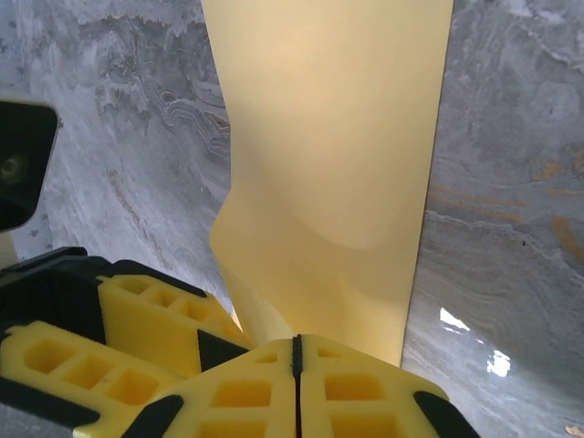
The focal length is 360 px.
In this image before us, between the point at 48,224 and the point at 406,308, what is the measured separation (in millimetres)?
614

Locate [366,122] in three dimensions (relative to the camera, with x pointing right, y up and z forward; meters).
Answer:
(0.023, 0.030, 0.109)

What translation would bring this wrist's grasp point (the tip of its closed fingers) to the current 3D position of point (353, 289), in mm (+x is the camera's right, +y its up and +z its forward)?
(20, 11, 31)

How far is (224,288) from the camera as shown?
19.0 cm

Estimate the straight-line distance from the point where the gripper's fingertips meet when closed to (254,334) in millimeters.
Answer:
86

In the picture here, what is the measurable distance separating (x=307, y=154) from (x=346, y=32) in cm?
4.1

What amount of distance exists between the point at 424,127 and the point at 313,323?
3.36 inches

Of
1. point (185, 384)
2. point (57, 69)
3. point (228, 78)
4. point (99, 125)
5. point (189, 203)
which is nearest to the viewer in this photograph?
point (185, 384)

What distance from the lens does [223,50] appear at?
15.5 centimetres

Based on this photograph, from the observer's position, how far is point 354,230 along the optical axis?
4.73 inches

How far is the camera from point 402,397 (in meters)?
0.061

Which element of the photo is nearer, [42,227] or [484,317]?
[484,317]

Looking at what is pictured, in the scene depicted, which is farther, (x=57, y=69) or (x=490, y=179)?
(x=57, y=69)

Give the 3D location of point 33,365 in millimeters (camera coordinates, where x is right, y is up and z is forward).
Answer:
(-66, -37, 89)

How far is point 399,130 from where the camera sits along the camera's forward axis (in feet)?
0.335

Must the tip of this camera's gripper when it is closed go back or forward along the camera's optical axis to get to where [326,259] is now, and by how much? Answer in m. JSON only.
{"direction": "forward", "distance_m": 0.038}

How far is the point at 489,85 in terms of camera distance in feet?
0.274

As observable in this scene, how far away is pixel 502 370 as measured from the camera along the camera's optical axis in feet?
0.303

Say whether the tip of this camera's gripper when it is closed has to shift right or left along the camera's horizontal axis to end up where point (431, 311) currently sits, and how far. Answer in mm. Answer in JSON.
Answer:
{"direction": "right", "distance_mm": 40}

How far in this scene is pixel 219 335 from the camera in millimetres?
120

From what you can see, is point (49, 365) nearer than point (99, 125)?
Yes

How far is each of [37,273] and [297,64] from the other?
0.383 ft

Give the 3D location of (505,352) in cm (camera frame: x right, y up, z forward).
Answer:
(5.5, -3.4, 9.1)

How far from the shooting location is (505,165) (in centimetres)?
8.4

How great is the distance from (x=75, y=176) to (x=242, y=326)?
0.305 metres

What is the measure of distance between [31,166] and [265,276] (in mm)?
96

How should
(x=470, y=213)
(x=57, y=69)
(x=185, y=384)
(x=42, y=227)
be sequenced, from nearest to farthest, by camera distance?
(x=185, y=384) < (x=470, y=213) < (x=57, y=69) < (x=42, y=227)
